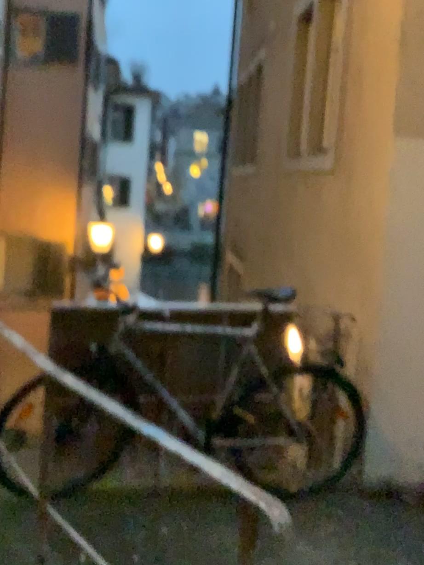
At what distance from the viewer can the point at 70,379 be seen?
2.47 m

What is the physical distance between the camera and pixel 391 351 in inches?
151

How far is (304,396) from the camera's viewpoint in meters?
3.81

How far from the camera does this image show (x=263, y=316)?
387cm

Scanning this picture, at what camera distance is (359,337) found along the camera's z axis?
13.2 ft

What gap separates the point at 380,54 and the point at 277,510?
290cm

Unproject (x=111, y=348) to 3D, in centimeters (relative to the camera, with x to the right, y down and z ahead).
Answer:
(-48, 31, 366)

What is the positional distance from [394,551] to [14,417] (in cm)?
175

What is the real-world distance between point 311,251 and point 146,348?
1.54 meters

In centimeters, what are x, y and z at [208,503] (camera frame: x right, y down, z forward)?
(-2, 107, 375)

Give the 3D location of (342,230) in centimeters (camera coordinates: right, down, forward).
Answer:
(80, -32, 453)

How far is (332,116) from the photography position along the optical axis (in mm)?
4752

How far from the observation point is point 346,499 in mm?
3792

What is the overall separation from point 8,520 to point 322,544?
1354 millimetres

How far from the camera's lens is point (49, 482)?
3.62 m

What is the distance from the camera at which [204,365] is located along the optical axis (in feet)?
12.6
